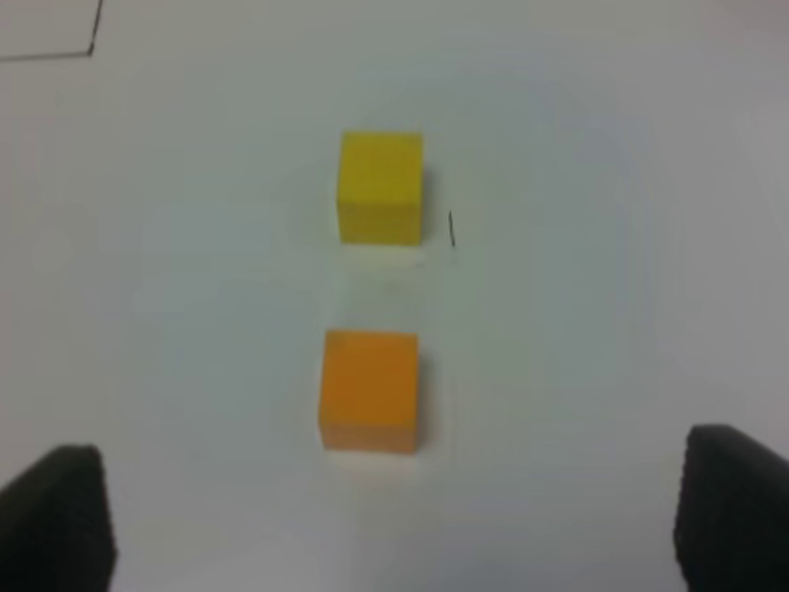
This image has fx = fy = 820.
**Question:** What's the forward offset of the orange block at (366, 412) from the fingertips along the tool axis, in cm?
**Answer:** 15.4 centimeters.

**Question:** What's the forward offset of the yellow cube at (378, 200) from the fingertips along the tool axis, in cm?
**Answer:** 22.1 centimeters.

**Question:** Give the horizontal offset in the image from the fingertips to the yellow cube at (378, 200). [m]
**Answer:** 0.012 meters right.

